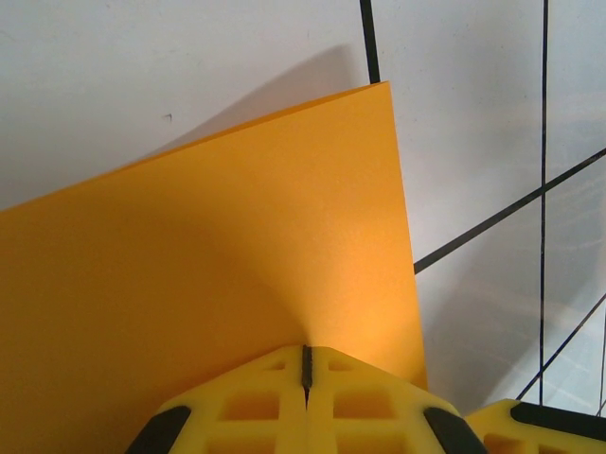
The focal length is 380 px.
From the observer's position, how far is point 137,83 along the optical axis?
0.064 metres

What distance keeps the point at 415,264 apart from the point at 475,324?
5.1 centimetres

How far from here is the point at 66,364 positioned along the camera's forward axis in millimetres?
64

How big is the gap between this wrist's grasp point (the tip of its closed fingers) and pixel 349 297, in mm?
20

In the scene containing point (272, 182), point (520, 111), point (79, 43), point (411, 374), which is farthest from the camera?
point (520, 111)

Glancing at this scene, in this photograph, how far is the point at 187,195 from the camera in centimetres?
7.0

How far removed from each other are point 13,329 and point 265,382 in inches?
1.69

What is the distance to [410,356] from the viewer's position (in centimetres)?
11.6

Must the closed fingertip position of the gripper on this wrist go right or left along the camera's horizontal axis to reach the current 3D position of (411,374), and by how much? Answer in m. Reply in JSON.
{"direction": "right", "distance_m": 0.033}

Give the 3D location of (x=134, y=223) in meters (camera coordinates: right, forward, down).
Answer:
(-0.029, 0.066, -0.001)

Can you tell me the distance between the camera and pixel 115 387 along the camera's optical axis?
0.227 ft

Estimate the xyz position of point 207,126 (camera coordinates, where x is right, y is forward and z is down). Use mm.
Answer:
(-18, 72, -20)

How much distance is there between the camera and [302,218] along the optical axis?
0.279 feet

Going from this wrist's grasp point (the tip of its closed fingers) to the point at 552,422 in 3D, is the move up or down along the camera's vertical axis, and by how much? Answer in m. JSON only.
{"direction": "down", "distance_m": 0.020}

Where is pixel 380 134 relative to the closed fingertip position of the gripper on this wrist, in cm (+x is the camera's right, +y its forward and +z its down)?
(1.8, 0.0, -5.8)

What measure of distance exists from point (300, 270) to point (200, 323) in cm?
2.5

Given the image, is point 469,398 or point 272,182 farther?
point 469,398

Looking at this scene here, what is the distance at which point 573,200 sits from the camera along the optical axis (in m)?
0.189

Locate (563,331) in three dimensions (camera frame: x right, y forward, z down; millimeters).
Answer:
(148, 209, 58)

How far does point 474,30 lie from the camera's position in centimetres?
11.9

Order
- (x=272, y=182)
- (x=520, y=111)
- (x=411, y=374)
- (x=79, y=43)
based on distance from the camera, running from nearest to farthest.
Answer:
(x=79, y=43) < (x=272, y=182) < (x=411, y=374) < (x=520, y=111)

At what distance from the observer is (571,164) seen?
0.592 feet

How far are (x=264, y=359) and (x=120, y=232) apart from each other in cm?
4.0

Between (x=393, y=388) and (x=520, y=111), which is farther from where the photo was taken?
(x=520, y=111)

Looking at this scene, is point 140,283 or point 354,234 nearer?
point 140,283

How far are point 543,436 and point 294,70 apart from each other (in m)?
0.116
